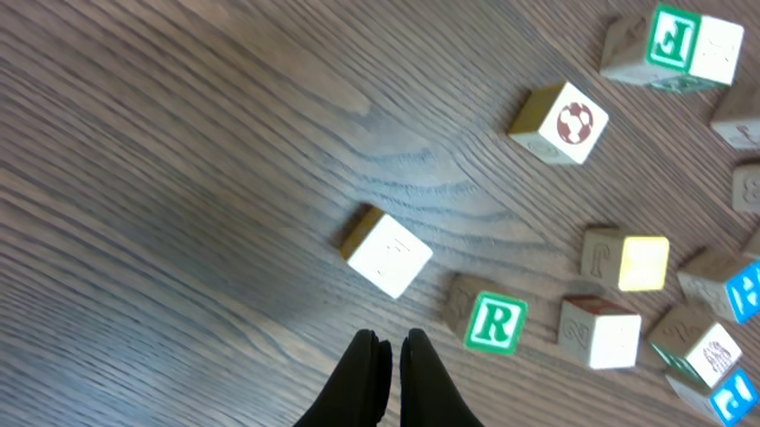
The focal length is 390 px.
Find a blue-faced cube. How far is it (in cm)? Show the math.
Location: (719, 279)
Endpoints: (714, 311), (727, 254)
Apparent size = √((727 − 714)² + (311 − 254)²) = 58 px
True size ≈ 3.7 cm
Depth = focal length × true size ÷ apparent size = 390 × 3.7 ÷ 58 = 24.9 cm
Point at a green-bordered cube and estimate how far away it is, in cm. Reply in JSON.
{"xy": [671, 48], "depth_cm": 19.6}
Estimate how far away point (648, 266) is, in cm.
21.0
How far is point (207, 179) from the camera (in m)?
0.18
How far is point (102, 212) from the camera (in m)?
0.18
